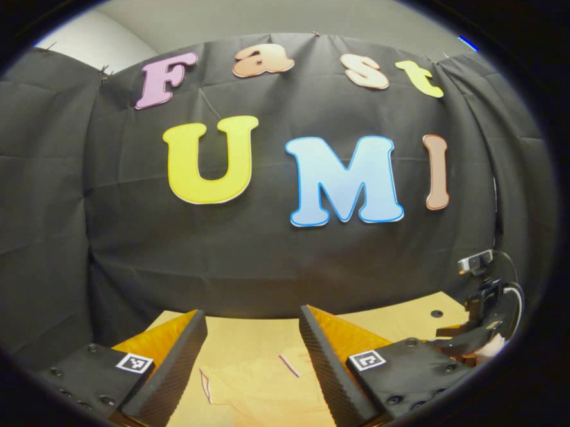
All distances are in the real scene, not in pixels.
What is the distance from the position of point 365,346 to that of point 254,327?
2.189ft

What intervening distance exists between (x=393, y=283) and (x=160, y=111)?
4.454 ft

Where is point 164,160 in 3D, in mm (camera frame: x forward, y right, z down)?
(708, -480, -250)

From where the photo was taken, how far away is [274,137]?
2.411 ft

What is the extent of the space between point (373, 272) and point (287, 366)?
46.6cm

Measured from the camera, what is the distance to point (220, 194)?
693mm

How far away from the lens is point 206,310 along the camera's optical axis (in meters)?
0.662

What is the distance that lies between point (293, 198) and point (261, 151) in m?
0.228

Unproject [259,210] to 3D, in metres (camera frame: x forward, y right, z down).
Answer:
(0.685, -0.083, -0.010)

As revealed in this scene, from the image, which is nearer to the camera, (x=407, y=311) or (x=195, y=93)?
(x=407, y=311)

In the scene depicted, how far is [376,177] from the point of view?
69.1cm

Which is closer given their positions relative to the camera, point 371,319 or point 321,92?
point 371,319

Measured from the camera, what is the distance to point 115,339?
24.60 inches

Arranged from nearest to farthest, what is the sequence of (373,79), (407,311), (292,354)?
(292,354) → (407,311) → (373,79)

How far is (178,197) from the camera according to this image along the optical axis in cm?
68.7

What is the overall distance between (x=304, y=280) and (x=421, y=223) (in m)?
0.519

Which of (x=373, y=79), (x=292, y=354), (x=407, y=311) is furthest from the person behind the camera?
(x=373, y=79)

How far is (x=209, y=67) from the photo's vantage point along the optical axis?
2.634 ft

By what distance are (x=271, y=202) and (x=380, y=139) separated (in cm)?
51.8

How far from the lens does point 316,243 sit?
67.7cm

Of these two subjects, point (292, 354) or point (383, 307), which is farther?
point (383, 307)

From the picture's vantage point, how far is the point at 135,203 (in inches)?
26.99

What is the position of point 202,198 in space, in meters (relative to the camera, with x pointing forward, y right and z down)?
(0.690, -0.294, -0.061)
